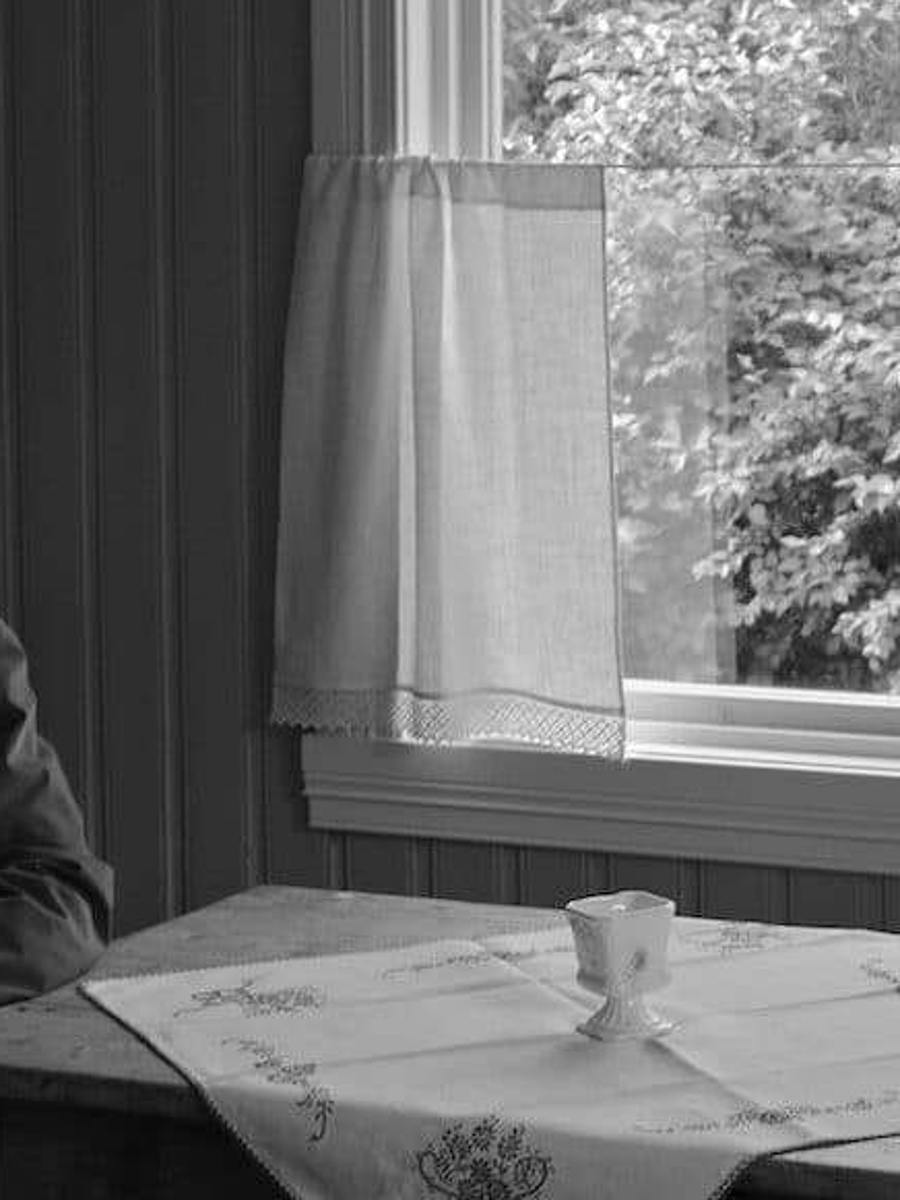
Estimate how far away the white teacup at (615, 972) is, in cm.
211.9
